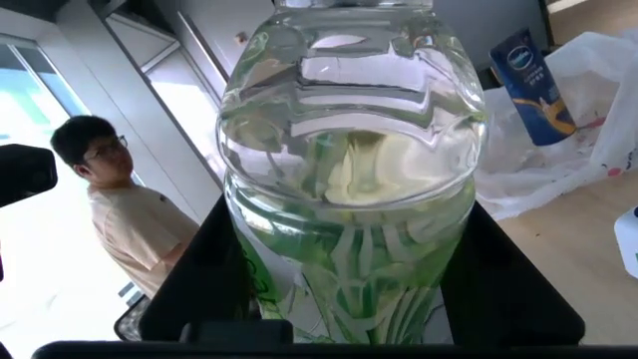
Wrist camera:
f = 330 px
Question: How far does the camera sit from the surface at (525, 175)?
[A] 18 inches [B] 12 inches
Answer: A

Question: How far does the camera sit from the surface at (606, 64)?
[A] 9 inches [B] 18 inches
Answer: B

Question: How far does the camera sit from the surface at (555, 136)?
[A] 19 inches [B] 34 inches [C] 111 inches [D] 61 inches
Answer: A

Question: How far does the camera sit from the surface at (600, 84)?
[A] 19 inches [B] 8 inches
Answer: A

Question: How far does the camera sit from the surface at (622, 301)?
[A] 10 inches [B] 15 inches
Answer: A

